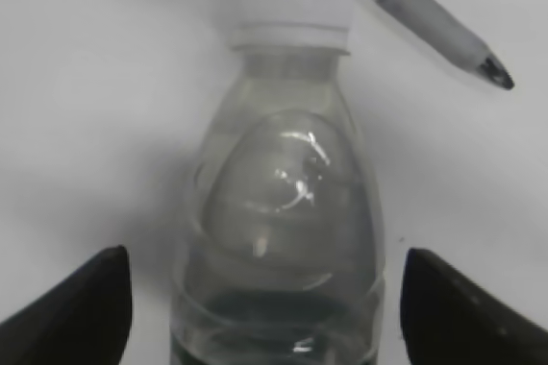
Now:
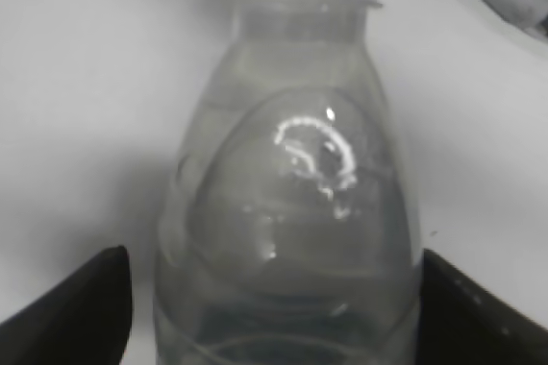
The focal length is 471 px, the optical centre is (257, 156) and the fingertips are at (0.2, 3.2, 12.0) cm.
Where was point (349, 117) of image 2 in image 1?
[326, 137]
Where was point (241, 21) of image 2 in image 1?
[245, 63]
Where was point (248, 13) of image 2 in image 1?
[250, 57]
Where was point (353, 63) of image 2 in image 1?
[328, 96]
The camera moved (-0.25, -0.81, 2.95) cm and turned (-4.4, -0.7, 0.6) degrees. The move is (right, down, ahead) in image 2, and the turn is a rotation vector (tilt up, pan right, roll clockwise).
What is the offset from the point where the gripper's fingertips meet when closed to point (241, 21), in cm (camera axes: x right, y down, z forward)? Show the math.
In image 1: (245, 63)
Lens distortion: small
Corrected for the turn = (245, 63) rotated by (4.4, 0.7, -0.6) degrees = (249, 25)
Shift in x = 249 - 241 = 8 px, too small to triangulate
Estimated depth ≈ 12.8 cm
Right of the camera = (x - centre x) × depth / focal length = (241 - 257) × 12.8 / 471 = -0.4 cm
Down from the camera = (y - centre y) × depth / focal length = (21 - 156) × 12.8 / 471 = -3.7 cm
Offset = (right, down, depth) - fingertips = (-0.4, -3.7, 12.8) - (0.2, 3.2, 12.0) = (-0.6, -6.9, 0.8) cm
Would closing now pinch that exact spot? no
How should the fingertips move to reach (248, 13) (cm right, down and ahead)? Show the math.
In image 1: (250, 57)
Lens distortion: small
Corrected for the turn = (250, 57) rotated by (4.4, 0.7, -0.6) degrees = (254, 19)
Shift in x = 254 - 248 = 6 px, too small to triangulate
Estimated depth ≈ 12.7 cm
Right of the camera = (x - centre x) × depth / focal length = (248 - 257) × 12.7 / 471 = -0.2 cm
Down from the camera = (y - centre y) × depth / focal length = (13 - 156) × 12.7 / 471 = -3.9 cm
Offset = (right, down, depth) - fingertips = (-0.2, -3.9, 12.7) - (0.2, 3.2, 12.0) = (-0.4, -7.1, 0.7) cm
Would closing now pinch that exact spot? no
